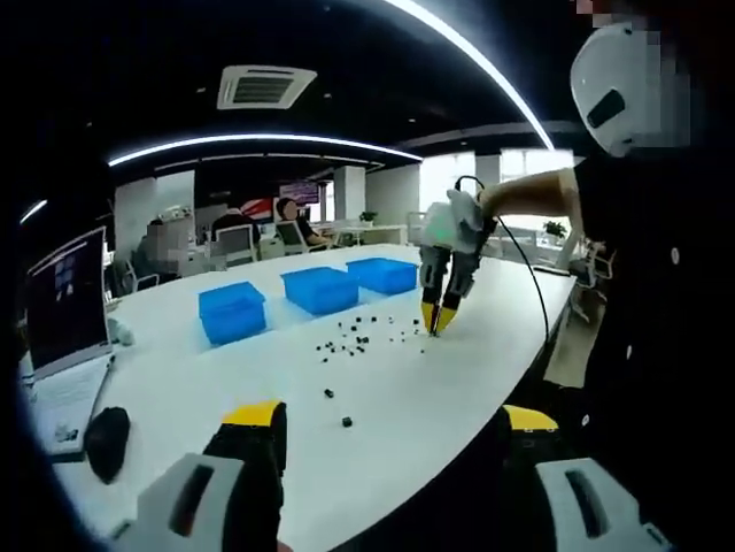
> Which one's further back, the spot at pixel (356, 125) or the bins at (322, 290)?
spot at pixel (356, 125)
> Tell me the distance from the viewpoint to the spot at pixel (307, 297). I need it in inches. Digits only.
17.3
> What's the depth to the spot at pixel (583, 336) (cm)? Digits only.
166.4
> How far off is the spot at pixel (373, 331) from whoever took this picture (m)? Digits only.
0.374
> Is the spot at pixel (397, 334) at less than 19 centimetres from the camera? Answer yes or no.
No.
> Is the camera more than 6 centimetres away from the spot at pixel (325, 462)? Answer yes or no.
Yes.
